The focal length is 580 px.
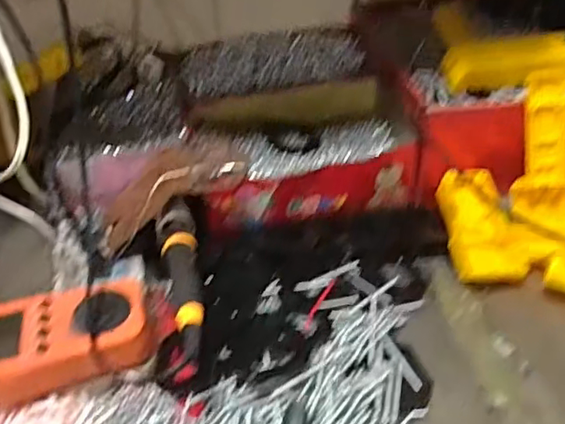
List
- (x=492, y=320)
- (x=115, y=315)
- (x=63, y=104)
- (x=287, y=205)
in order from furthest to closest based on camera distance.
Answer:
(x=63, y=104), (x=287, y=205), (x=492, y=320), (x=115, y=315)

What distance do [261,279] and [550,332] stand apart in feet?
0.778

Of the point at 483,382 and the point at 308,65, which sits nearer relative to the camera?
the point at 483,382

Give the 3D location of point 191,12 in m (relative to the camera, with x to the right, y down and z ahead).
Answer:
(-0.105, -0.230, 0.671)

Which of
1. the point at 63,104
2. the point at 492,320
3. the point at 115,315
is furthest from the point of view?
the point at 63,104

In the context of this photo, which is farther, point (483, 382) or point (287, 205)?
point (287, 205)

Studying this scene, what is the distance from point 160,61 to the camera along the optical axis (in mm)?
676

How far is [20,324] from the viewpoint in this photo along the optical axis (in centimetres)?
41.8

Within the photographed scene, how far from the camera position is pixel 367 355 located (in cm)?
43.3

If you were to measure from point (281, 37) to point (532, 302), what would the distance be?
413mm

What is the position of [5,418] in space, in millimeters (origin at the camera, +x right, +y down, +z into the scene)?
(-196, 145, 410)

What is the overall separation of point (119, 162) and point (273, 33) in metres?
0.264

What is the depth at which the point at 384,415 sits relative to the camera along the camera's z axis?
402 millimetres

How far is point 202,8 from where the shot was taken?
67.2cm

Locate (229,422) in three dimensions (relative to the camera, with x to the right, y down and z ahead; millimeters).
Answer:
(-37, 145, 400)

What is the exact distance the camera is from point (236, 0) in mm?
693

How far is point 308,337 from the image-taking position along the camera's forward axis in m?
0.431

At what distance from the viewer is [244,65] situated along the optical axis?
673mm

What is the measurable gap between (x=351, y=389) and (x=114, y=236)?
0.242 metres

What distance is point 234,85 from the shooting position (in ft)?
2.126

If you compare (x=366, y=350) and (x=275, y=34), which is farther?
(x=275, y=34)

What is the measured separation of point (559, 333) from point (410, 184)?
18.3cm
